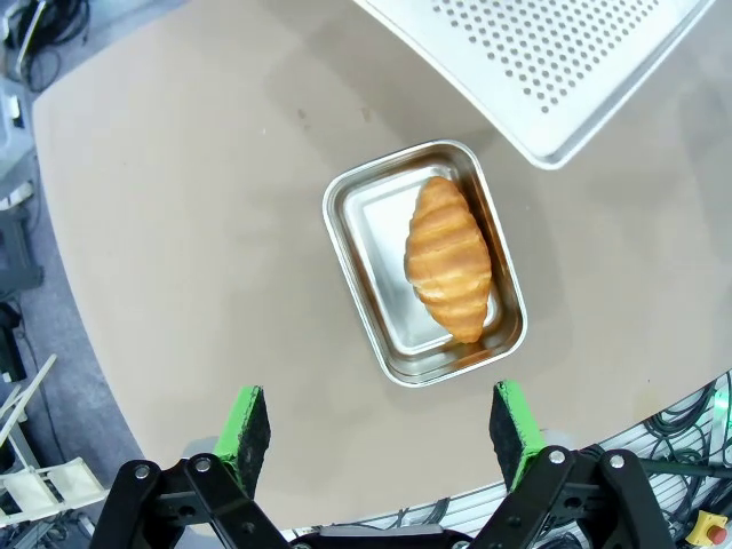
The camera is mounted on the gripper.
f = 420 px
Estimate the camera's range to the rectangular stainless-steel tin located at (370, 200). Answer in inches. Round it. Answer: ~14 inches
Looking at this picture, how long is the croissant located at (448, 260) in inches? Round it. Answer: ~5 inches
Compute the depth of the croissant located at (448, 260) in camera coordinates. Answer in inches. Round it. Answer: ~13 inches
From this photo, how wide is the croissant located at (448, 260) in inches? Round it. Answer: ~3 inches
